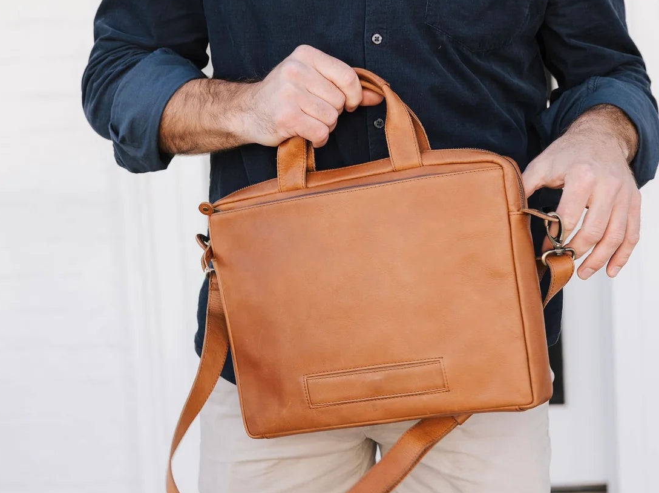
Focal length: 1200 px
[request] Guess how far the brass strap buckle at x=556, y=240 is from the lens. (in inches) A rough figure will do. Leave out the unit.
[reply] 49
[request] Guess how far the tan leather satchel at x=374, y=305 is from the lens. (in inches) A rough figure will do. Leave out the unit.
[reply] 49
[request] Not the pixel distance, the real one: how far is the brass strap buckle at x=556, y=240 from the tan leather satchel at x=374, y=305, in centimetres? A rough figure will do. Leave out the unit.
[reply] 20
